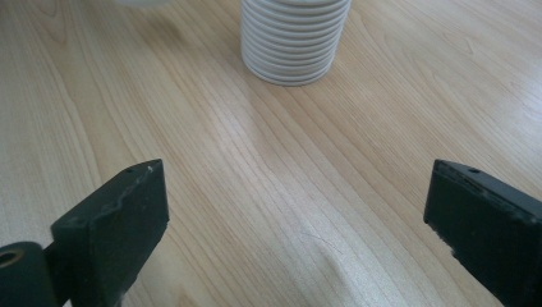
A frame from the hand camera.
farther object (pixel (x=128, y=49) | pixel (x=297, y=163)): Pixel (x=128, y=49).
pixel (x=405, y=175) depth (from camera): 6.8 in.
farther of pixel (x=381, y=131) and pixel (x=436, y=201): Pixel (x=381, y=131).
depth to pixel (x=341, y=110): 7.8 in.
pixel (x=348, y=174) camera depth: 6.8 in.
measured distance pixel (x=348, y=174) to pixel (x=128, y=49): 7.5 in.
